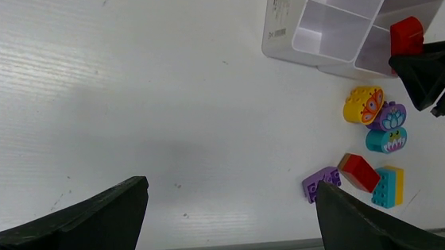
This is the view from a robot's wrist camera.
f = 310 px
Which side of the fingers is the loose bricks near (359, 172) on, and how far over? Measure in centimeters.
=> My estimate is 18.5 centimeters right.
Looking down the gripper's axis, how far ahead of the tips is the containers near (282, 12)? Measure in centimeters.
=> About 26.8 centimeters.
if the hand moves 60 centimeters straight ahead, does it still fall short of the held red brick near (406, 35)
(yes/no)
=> No.
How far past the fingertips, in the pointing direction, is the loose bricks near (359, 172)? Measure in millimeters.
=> 199 millimeters along the approach axis.
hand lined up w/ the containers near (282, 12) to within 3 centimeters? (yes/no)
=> No.
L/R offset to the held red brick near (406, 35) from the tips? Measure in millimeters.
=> 198 millimeters right.
